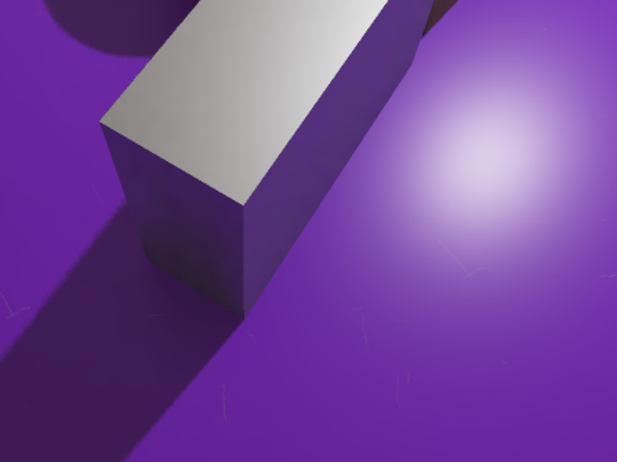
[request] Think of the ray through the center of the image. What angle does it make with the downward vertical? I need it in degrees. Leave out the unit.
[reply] 23
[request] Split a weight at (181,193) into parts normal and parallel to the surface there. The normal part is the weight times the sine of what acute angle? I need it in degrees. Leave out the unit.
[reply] 0
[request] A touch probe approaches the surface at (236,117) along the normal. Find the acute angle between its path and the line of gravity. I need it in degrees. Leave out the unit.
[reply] 0
